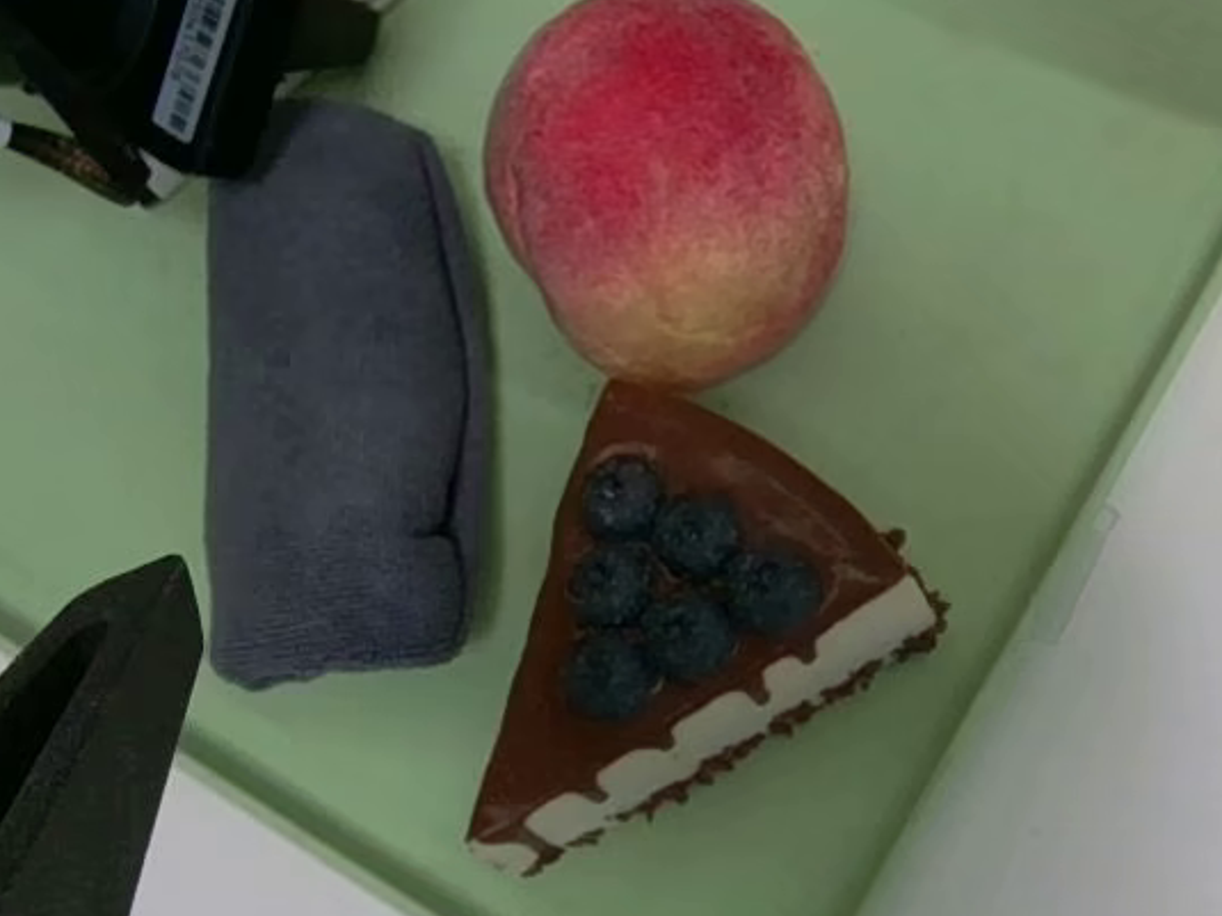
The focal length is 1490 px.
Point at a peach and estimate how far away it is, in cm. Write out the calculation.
Pixel: (665, 129)
Edge pixels: (567, 11), (782, 346)
Size in pixels = √((782 - 567)² + (346 - 11)²) = 398 px
Physical size ≈ 7.3 cm
Depth = focal length · physical size / size in pixels = 1490 · 7.3 / 398 = 27.3 cm
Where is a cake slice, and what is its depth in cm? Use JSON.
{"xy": [736, 604], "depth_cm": 25.6}
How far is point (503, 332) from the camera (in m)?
0.33
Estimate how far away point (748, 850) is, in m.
0.29
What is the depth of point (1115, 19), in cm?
32.1
